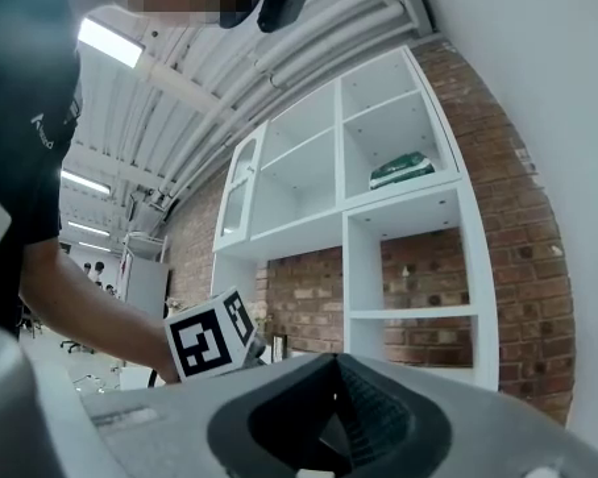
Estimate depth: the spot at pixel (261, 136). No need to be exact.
97 cm
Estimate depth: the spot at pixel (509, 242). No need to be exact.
42 cm
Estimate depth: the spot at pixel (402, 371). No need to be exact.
7 cm
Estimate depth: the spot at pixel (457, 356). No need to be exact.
44 cm
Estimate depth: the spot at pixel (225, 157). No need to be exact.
227 cm
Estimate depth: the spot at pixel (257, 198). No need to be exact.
85 cm
